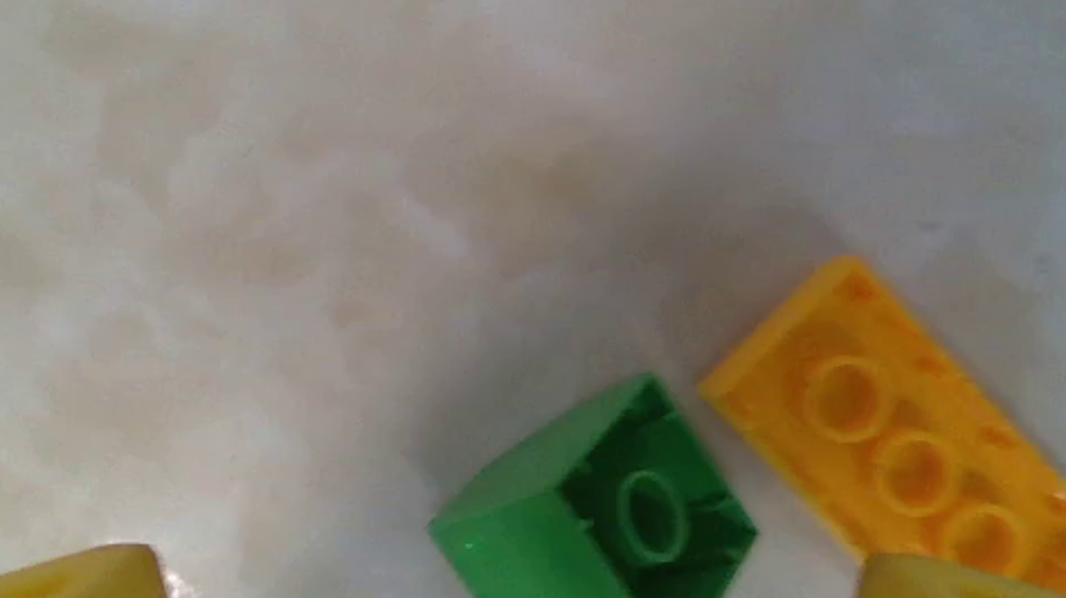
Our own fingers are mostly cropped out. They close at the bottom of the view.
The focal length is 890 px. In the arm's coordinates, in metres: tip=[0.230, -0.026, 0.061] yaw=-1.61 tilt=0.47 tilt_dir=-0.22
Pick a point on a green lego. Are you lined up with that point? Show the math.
Green lego: at (599, 538)
Spot straight below the gripper: (491, 525)
Error right in the image ~ 0.016 m
Error up in the image ~ -0.002 m
Image right, in the arm's axes = (cos(yaw), sin(yaw)) = (cos(-1.61), sin(-1.61)) = (-0.039, -0.999)
Image up, in the arm's axes = (-sin(yaw), cos(yaw)) = (0.999, -0.039)
Move = error right * image right + error up * image up = 0.016 * (-0.039, -0.999) + (-0.002) * (0.999, -0.039) = (-0.003, -0.016) m
New position = tip + move = (0.230, -0.026) + (-0.003, -0.016) = (0.227, -0.042) m
Distance to move = sqrt((-0.003)**2 + (-0.016)**2) = 0.016 m
Lined up (within 0.02 m)? 0.016 < 0.02, so yes
